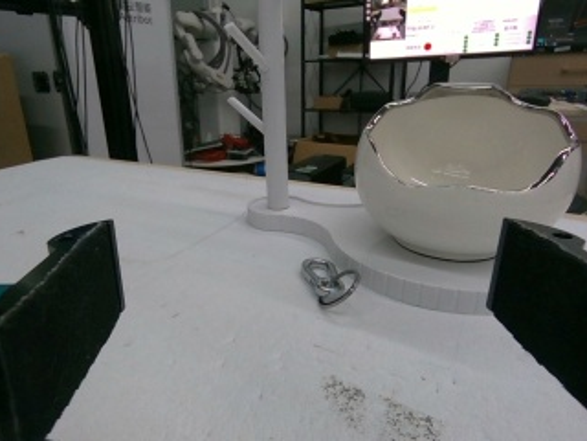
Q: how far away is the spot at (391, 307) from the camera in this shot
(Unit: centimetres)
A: 24.3 cm.
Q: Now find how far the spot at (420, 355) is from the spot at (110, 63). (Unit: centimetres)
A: 135.0 cm.
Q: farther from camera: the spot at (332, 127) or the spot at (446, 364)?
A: The spot at (332, 127).
